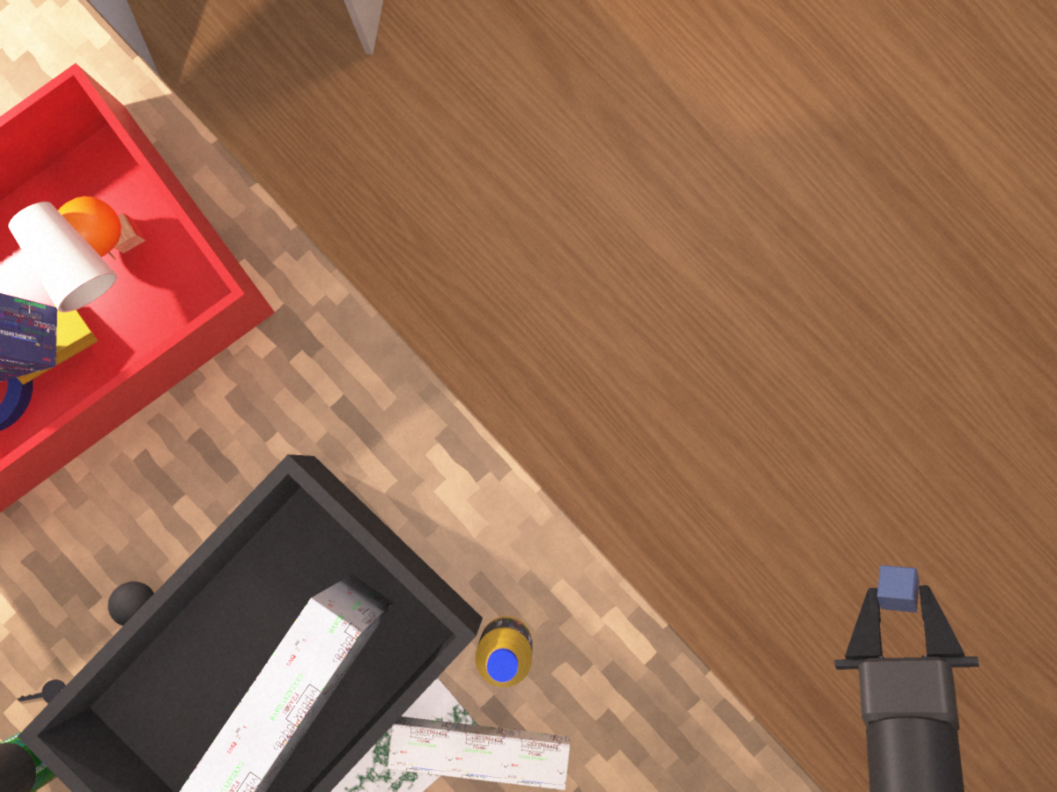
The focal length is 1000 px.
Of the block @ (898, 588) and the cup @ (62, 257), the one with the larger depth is the cup.
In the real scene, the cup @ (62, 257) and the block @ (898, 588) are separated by 0.844 meters, point to point.
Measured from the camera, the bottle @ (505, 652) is 0.971 meters away.
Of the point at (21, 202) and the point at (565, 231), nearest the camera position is the point at (21, 202).
